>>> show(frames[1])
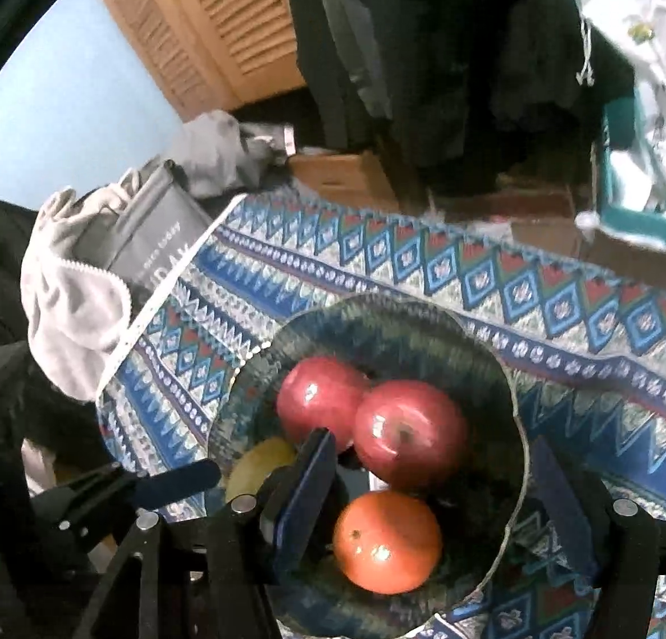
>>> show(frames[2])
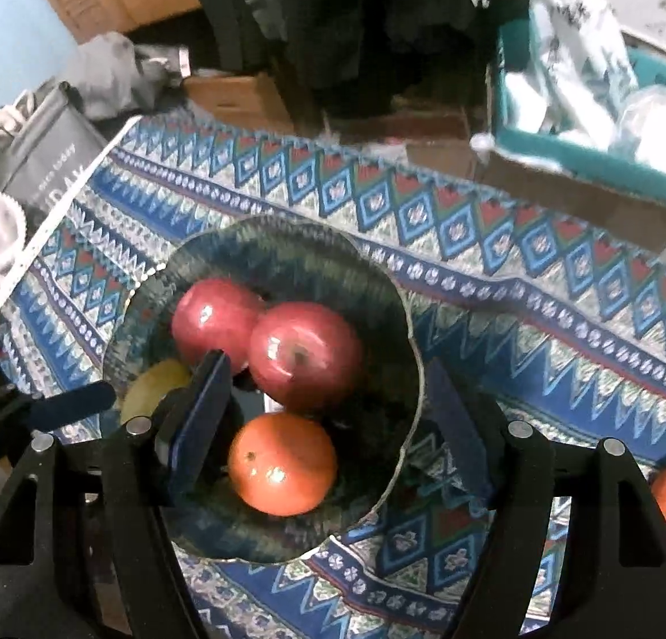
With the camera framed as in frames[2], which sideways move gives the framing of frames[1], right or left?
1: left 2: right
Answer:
1
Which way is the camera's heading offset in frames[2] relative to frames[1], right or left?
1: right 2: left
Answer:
1
